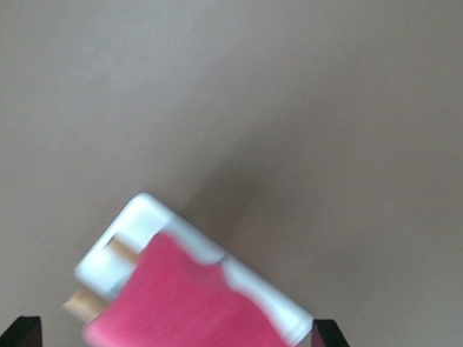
How far is the rack at (137, 222) in front of your fingers, counting only the gripper's forward direction? (Unit: cm)
29.3
How far sideways must you move the gripper to be aligned with the rack at (137, 222)? (Unit: cm)
left 6.2
